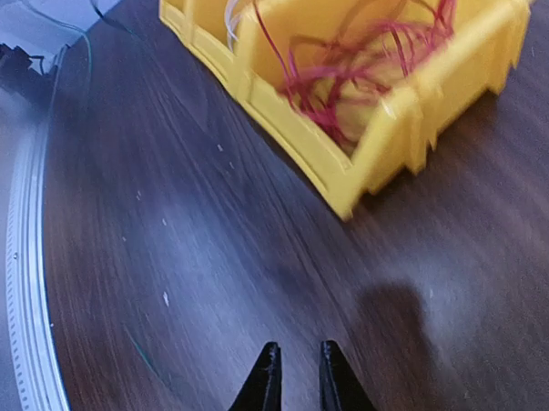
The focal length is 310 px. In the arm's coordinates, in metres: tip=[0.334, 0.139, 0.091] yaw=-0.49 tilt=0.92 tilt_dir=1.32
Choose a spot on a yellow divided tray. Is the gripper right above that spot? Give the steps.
Yellow divided tray: pixel (407, 120)
Spot straight below the gripper: (341, 346)
Gap right in the image: about 0.047 m
Gap up in the image: about 0.088 m
Image right, in the arm's axes = (cos(yaw), sin(yaw)) = (cos(-0.49), sin(-0.49)) = (0.882, -0.471)
Image up, in the arm's axes = (-sin(yaw), cos(yaw)) = (0.471, 0.882)
Move = gap right * image right + gap up * image up = 0.047 * (0.882, -0.471) + 0.088 * (0.471, 0.882) = (0.083, 0.055) m
Target = tip + move = (0.334, 0.139) + (0.083, 0.055) = (0.417, 0.194) m
Distance to move = sqrt(0.083^2 + 0.055^2) = 0.100 m
Lined up (within 0.02 m)? 0.100 >= 0.02, so no
